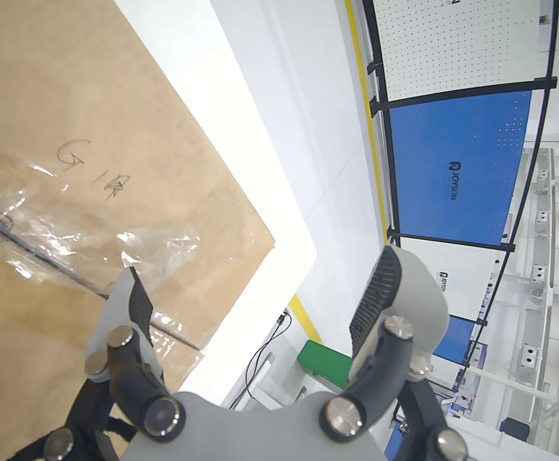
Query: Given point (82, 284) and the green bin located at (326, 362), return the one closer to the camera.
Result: point (82, 284)
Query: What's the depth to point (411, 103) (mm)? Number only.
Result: 2041
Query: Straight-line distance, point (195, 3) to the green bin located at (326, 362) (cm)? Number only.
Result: 193.7
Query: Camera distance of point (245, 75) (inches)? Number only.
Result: 44.8
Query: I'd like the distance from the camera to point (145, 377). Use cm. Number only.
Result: 6.5
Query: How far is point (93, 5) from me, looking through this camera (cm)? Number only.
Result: 11.4
